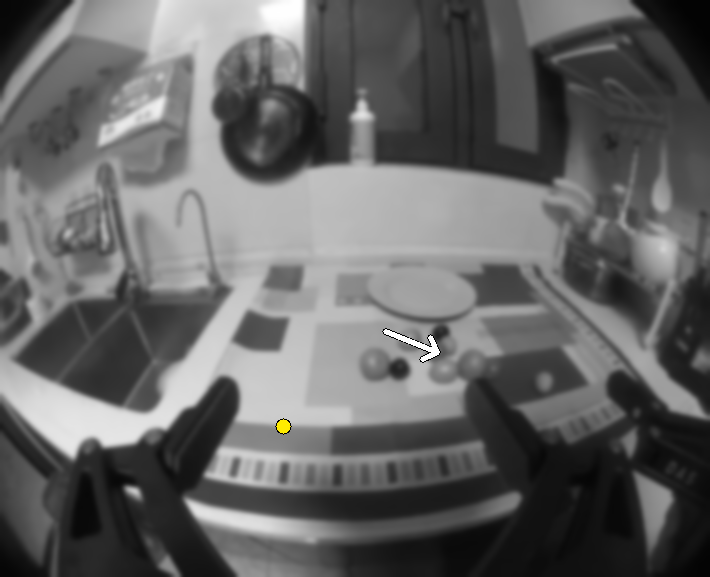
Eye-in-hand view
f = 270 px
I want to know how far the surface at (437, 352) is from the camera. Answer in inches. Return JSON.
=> {"result_in": 14.2}
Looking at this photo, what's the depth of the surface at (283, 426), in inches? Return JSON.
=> {"result_in": 11.0}
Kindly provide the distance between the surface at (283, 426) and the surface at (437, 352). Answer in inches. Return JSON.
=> {"result_in": 8.8}
